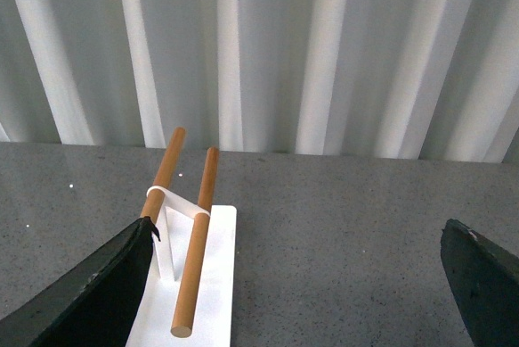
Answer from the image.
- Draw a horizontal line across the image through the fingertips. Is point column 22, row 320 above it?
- no
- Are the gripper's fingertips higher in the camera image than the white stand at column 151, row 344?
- yes
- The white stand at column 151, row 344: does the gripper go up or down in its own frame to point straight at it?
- down
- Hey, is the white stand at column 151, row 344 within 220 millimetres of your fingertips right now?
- no
